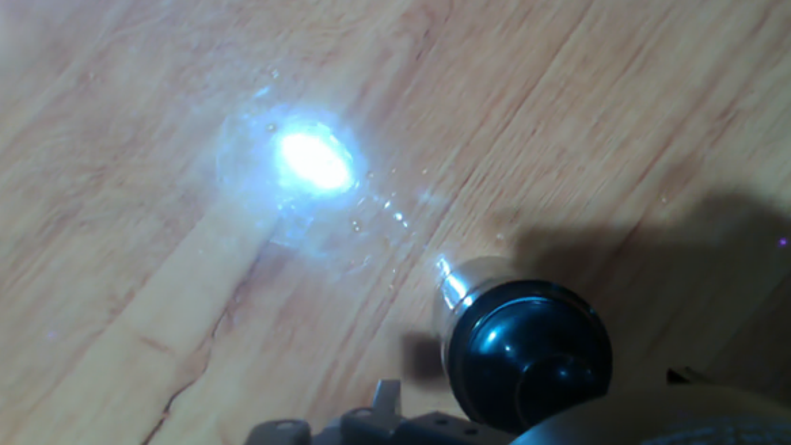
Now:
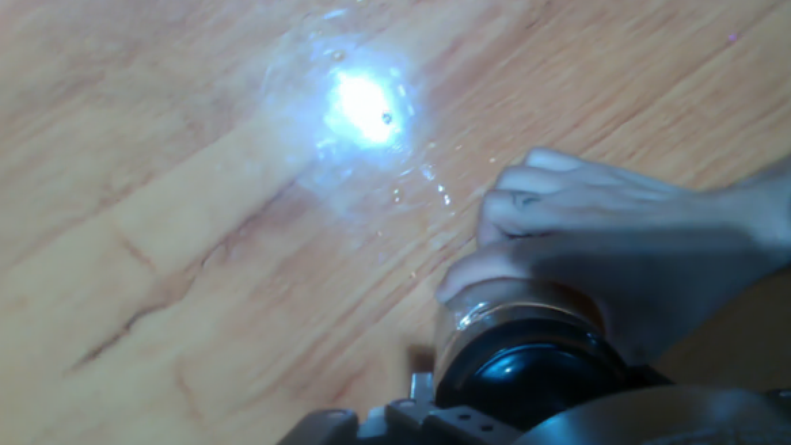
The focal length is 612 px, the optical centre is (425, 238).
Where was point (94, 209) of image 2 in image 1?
[107, 320]
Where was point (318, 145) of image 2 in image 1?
[279, 206]
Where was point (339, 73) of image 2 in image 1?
[278, 141]
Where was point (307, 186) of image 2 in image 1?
[280, 242]
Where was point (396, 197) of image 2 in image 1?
[356, 227]
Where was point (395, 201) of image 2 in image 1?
[356, 231]
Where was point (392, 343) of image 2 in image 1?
[393, 350]
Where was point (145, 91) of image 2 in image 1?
[121, 207]
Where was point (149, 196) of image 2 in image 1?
[150, 293]
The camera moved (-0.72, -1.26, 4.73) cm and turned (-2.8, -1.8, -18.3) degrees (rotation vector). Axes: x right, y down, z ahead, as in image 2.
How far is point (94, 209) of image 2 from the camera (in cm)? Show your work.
Match in image 1: (107, 320)
Lens distortion: small
Without the rotation = (107, 320) rotated by (2.8, 1.8, 18.3) degrees = (126, 190)
Shift in x = 126 - 94 = 32 px
Pixels from centre = 126 - 425 = -299 px
Depth = (focal length · move right - pixels from centre · move ahead) / shift = (612 · (-0.72) - (-299) · 4.73) / 32 = (-440.64 - (-1414.27)) / 32 = 973.63 / 32 = 30.4 cm
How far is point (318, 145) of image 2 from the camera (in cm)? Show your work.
Match in image 1: (279, 206)
Lens distortion: small
Without the rotation = (279, 206) rotated by (2.8, 1.8, 18.3) degrees = (320, 135)
Shift in y = 135 - 145 = -10 px
Pixels from centre = 135 - 238 = -103 px
Depth = (focal length · move down - pixels from centre · move ahead) / shift = (612 · (-1.26) - (-103) · 4.73) / (-10) = (-771.12 - (-487.19)) / (-10) = -283.93 / (-10) = 28.4 cm
